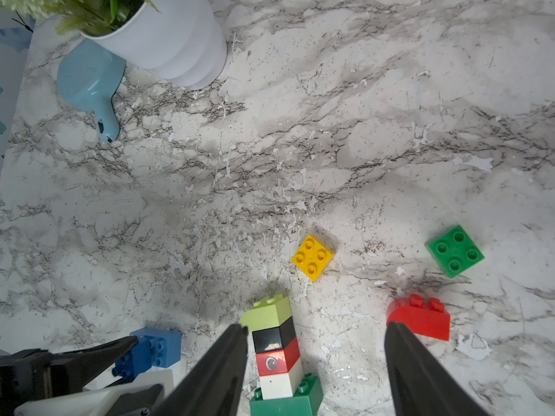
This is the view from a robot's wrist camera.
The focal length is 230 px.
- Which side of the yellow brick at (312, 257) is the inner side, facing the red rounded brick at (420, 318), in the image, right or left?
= right
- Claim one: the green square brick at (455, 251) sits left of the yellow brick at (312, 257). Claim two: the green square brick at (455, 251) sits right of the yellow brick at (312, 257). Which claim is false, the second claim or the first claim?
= the first claim
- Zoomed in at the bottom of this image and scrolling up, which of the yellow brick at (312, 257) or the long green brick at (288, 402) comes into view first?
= the long green brick
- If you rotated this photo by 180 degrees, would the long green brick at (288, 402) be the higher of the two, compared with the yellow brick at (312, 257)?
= yes
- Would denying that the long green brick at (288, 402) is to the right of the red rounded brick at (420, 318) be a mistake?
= no
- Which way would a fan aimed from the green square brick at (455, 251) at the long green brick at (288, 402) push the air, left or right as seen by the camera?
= left
